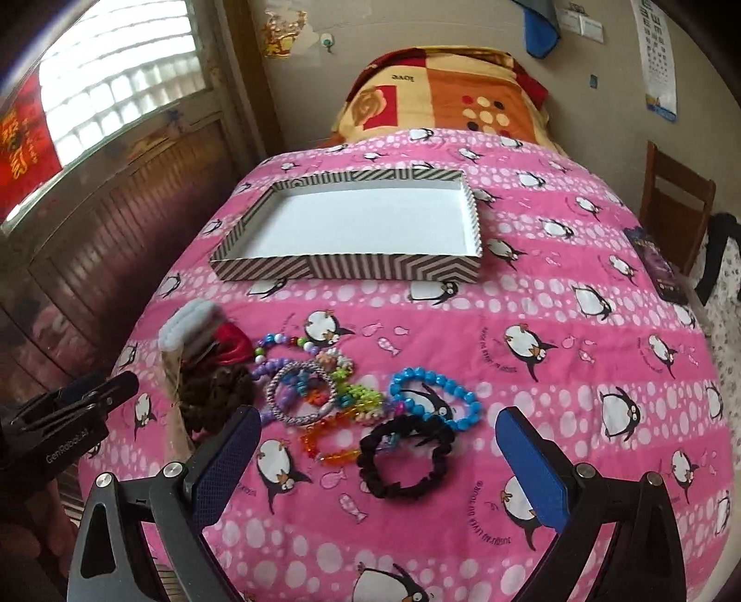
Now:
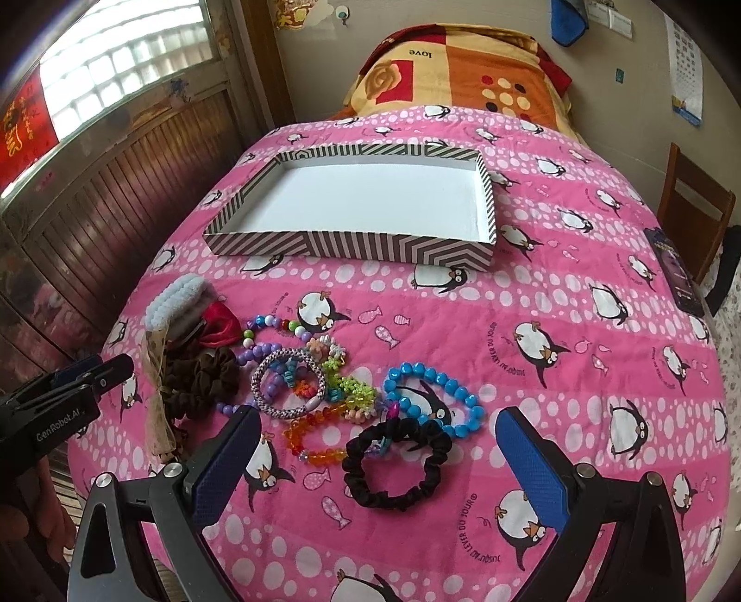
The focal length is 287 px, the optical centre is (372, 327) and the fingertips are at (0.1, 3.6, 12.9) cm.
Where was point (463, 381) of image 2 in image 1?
[460, 380]
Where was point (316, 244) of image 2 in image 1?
[318, 266]
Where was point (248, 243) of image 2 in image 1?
[253, 268]
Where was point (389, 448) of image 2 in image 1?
[398, 445]
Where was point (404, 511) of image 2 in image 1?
[417, 500]
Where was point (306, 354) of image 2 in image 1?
[317, 365]
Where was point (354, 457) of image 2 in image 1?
[367, 453]
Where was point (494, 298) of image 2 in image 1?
[484, 306]
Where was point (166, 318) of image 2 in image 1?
[181, 339]
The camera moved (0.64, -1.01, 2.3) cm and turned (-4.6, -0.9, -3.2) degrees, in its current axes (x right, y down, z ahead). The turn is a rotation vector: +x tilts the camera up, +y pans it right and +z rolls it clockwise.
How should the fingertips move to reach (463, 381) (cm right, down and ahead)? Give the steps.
Same point in image 1: (460, 380)
Lens distortion: small
Without the rotation = (460, 380) rotated by (4.6, 0.9, 3.2) degrees = (461, 362)
Disparity in y = 362 − 381 = -19 px
Pixels from centre = 362 − 327 = 35 px
Depth = (focal length × move down − pixels from centre × move ahead) ÷ disparity = (287 × (-1.01) − 35 × 2.3) ÷ (-19) = (-289.87 − 80.5) ÷ (-19) = -370.37 ÷ (-19) = 19.5 cm
Right of the camera ≈ 6.4 cm
Down from the camera ≈ 3.8 cm
Offset = (right, down, depth) − fingertips = (6.4, 3.8, 19.5) − (0.1, 3.6, 12.9) = (6.3, 0.2, 6.6) cm
Between the fingers? no
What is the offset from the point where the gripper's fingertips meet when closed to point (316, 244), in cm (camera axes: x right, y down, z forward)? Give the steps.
Same point in image 1: (318, 266)
Lens distortion: too large to triangulate
Depth by eye ≈ 26.8 cm
Right of the camera ≈ -5.6 cm
Down from the camera ≈ -8.2 cm
Offset = (right, down, depth) − fingertips = (-5.6, -8.2, 26.8) − (0.1, 3.6, 12.9) = (-5.7, -11.8, 13.9) cm
Between the fingers? no
